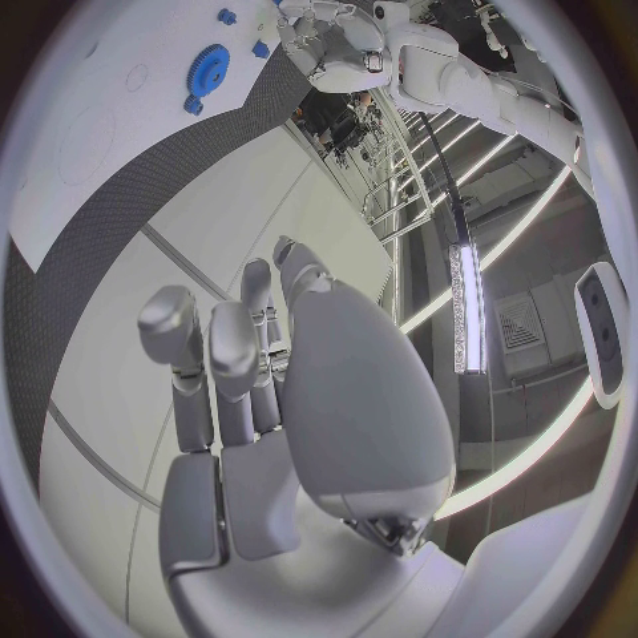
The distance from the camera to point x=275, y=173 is 39 inches.
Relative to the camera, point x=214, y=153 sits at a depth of 11 inches.
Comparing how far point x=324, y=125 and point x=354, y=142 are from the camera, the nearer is point x=324, y=125.
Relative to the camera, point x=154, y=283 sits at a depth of 29 inches.
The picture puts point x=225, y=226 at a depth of 36 inches.
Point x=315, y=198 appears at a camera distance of 45 inches.
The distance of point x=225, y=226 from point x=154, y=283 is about 18 inches.
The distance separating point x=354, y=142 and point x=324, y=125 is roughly 15 inches.
